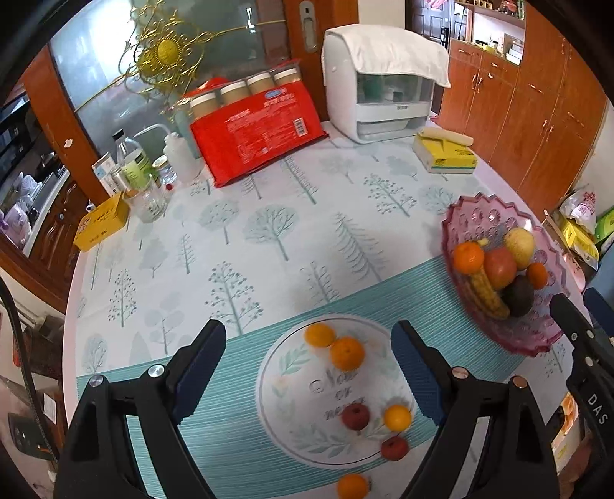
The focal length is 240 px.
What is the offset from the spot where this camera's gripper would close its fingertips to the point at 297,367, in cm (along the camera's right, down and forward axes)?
(-0.9, 9.8, 14.4)

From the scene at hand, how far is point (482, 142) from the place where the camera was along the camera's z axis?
4.479 feet

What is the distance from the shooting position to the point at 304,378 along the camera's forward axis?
0.265m

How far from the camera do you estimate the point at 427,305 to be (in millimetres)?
297

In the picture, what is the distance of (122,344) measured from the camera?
0.299 meters

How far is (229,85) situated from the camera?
363mm

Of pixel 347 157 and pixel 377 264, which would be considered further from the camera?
pixel 347 157

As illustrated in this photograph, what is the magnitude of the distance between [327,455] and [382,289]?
0.765ft

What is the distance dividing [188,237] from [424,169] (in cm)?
51.4

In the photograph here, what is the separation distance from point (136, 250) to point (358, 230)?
1.462 ft

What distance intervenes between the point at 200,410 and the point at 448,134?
2.223 feet

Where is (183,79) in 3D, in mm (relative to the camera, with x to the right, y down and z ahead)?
(-301, -447, 396)

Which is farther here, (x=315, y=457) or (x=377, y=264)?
(x=377, y=264)

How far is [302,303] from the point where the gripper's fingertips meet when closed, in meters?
0.191

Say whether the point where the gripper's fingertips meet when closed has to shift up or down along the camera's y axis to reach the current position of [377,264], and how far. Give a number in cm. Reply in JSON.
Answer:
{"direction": "up", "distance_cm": 2.9}

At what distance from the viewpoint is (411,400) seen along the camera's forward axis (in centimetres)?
23.3

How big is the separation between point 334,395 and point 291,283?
0.166 m

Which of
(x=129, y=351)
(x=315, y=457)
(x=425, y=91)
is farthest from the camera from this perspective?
(x=425, y=91)

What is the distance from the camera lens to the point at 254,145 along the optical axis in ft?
1.436

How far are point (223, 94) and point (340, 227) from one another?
35.9cm

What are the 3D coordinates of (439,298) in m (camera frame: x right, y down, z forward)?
(0.195, 0.054, 0.301)

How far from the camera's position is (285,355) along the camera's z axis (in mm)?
284

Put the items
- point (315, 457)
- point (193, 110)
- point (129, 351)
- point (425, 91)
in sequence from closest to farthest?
point (315, 457)
point (129, 351)
point (193, 110)
point (425, 91)

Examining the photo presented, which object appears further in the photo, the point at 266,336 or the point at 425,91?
the point at 425,91

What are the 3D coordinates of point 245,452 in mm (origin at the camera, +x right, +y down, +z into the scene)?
(-75, 239, 215)

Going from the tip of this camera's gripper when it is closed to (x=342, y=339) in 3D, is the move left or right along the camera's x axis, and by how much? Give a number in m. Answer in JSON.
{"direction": "right", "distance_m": 0.043}

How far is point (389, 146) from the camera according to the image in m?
0.506
